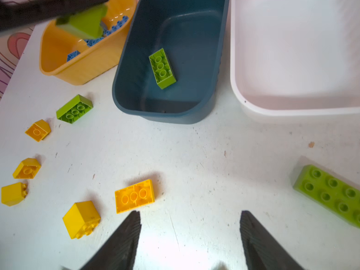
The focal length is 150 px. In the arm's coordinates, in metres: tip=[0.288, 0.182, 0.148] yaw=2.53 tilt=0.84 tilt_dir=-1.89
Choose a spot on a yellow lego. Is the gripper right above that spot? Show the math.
Yellow lego: at (135, 196)
Going straight down, the gripper lands at: (216, 201)
Offset right in the picture ≈ -0.122 m
Offset up in the picture ≈ 0.007 m
Picture right, in the arm's axes = (cos(yaw), sin(yaw)) = (cos(2.53), sin(2.53)) = (-0.819, 0.574)
Picture up, in the arm's axes = (-sin(yaw), cos(yaw)) = (-0.574, -0.819)
Move = offset right × picture right + offset up × picture up = -0.122 × (-0.819, 0.574) + 0.007 × (-0.574, -0.819) = (0.096, -0.076) m
New position = tip + move = (0.288, 0.182) + (0.096, -0.076) = (0.384, 0.106) m
Distance to move = √(0.096² + (-0.076)²) = 0.122 m
Lined up (within 0.02 m)? 0.122 ≥ 0.02, so no
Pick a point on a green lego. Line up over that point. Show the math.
Green lego: at (336, 197)
Going straight down, the gripper lands at: (216, 201)
Offset right in the picture ≈ 0.131 m
Offset up in the picture ≈ 0.008 m
Picture right, in the arm's axes = (cos(yaw), sin(yaw)) = (cos(2.53), sin(2.53)) = (-0.819, 0.574)
Picture up, in the arm's axes = (-sin(yaw), cos(yaw)) = (-0.574, -0.819)
Move = offset right × picture right + offset up × picture up = 0.131 × (-0.819, 0.574) + 0.008 × (-0.574, -0.819) = (-0.112, 0.069) m
New position = tip + move = (0.288, 0.182) + (-0.112, 0.069) = (0.176, 0.251) m
Distance to move = √((-0.112)² + 0.069²) = 0.132 m
Lined up before the move (within 0.02 m)? 0.132 ≥ 0.02, so no
